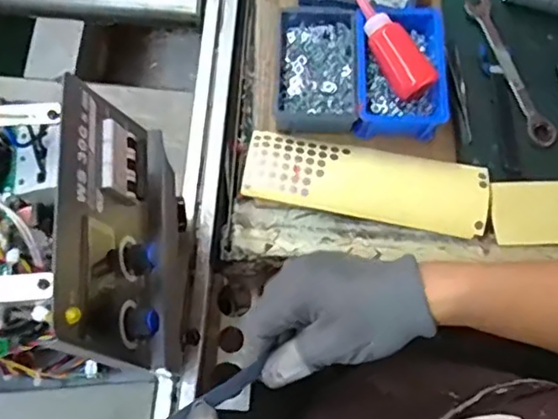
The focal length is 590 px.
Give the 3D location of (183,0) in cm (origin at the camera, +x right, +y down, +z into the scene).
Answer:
(-12.6, -27.6, 76.7)

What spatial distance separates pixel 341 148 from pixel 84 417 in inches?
15.41

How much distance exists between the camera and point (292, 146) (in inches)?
26.02

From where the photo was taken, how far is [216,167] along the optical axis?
68.4 cm

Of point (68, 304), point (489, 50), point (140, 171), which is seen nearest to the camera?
point (68, 304)

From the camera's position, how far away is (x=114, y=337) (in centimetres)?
39.5

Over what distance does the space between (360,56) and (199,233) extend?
27.0 centimetres

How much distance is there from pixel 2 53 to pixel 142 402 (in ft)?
4.634

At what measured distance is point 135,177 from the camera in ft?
1.436

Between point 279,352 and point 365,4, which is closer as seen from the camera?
point 279,352

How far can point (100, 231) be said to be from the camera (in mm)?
390

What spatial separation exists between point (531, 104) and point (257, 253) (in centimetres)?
37.1

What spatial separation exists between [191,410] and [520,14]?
25.07 inches

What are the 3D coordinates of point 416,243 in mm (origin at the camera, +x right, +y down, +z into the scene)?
(151, 37, 647)

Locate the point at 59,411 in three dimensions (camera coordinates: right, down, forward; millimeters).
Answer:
(-219, 201, 582)

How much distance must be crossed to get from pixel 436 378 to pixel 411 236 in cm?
15.9

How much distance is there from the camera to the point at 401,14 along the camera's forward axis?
687mm

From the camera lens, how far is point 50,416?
22.93 inches

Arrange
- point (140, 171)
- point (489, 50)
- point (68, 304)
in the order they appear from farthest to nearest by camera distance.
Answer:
point (489, 50) → point (140, 171) → point (68, 304)

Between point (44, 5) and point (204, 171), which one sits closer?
point (204, 171)

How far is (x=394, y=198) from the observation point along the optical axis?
2.149 ft

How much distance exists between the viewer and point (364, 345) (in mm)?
362

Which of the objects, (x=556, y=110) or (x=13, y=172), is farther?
(x=556, y=110)
